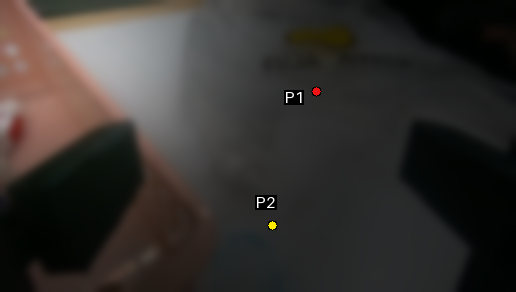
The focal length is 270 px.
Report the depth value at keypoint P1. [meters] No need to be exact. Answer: Around 0.33 m
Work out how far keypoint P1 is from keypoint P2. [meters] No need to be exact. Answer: Around 0.19 m
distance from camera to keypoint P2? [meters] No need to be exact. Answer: Around 0.20 m
